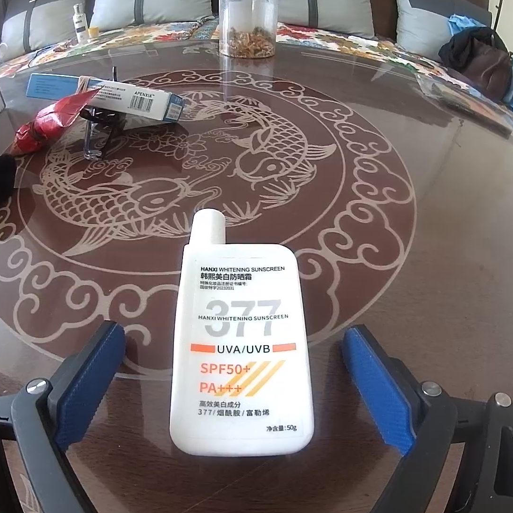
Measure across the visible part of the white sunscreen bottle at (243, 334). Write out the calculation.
Physical size ~ 4.8 cm
Edge pixels: (173, 331), (307, 337)
Size in pixels = sqrt((307 - 173)**2 + (337 - 331)**2) = 134 px
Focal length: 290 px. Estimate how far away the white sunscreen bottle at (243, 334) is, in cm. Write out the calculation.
Depth = focal length * physical size / size in pixels = 290 * 4.8 / 134 = 10.4 cm
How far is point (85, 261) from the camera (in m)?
0.140
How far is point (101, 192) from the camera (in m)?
0.172
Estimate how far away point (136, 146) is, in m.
0.202
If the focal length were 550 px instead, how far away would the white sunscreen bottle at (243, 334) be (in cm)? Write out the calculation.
Depth = focal length * physical size / size in pixels = 550 * 4.8 / 134 = 19.7 cm
